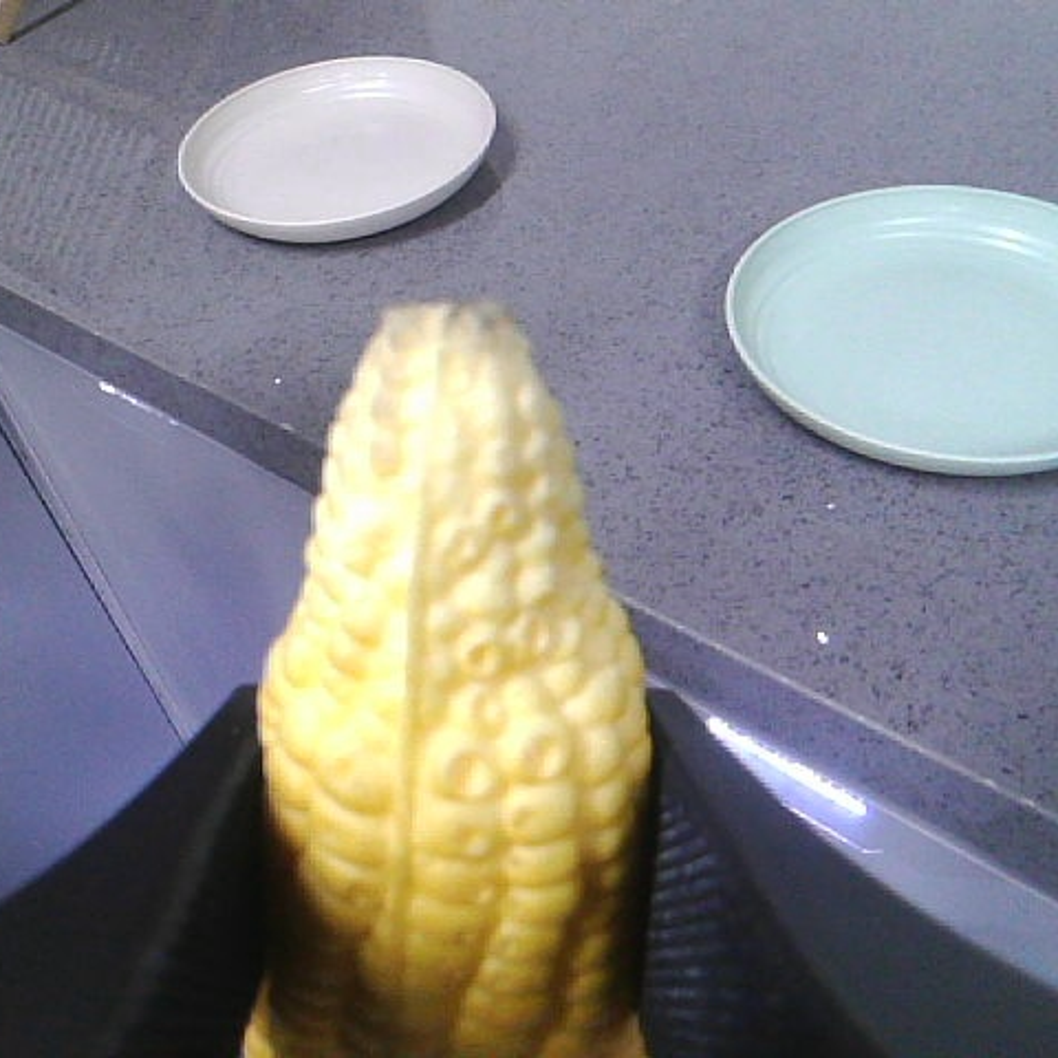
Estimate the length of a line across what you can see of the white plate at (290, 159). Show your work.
True span ≈ 20.3 cm
Edges: (178, 182), (496, 119)
Apparent span = √((496 − 178)² + (182 − 119)²) = 324 px
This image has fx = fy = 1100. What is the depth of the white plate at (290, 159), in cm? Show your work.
Depth = focal length × true span / apparent span = 1100 × 20.3 / 324 = 68.9 cm
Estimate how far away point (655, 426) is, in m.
0.534
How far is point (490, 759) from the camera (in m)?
0.089
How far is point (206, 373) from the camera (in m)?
0.600
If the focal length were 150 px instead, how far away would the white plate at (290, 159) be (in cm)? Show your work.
Depth = focal length × true span / apparent span = 150 × 20.3 / 324 = 9.4 cm
